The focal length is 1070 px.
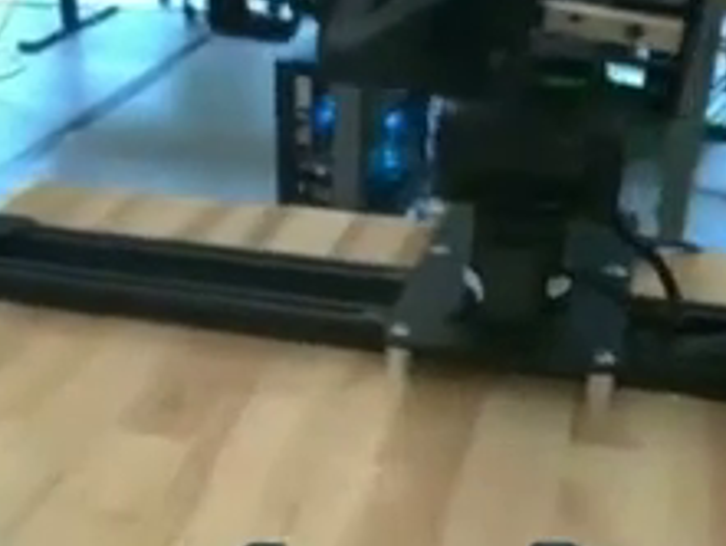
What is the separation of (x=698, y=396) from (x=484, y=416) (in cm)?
11.3

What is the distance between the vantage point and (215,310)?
0.61 m

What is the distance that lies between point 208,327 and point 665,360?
254 millimetres

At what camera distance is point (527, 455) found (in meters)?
0.50

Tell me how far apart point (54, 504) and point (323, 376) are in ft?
0.53

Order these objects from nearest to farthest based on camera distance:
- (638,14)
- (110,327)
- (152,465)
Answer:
(638,14) → (152,465) → (110,327)

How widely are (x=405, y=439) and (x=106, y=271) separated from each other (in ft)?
0.83

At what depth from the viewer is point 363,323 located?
0.59m

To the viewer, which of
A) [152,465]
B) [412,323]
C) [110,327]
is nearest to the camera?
[152,465]

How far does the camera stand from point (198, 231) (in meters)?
0.74

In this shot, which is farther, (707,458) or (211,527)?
(707,458)

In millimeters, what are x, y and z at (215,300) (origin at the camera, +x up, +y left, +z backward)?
(-17, 87, -619)

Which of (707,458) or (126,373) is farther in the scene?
(126,373)

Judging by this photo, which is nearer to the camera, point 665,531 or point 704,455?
point 665,531

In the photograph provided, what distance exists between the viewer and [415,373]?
1.882 ft

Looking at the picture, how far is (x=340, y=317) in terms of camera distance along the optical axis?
59.8cm

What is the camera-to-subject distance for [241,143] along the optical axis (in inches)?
130.82

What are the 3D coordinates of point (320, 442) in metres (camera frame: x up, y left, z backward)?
(-0.083, 0.021, -0.515)

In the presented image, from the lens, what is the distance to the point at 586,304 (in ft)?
1.90

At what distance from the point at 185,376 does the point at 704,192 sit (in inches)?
103.82

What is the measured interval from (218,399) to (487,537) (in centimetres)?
16.9

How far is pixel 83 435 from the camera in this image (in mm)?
520

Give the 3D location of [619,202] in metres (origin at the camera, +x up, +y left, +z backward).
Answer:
(0.034, -0.128, -0.549)
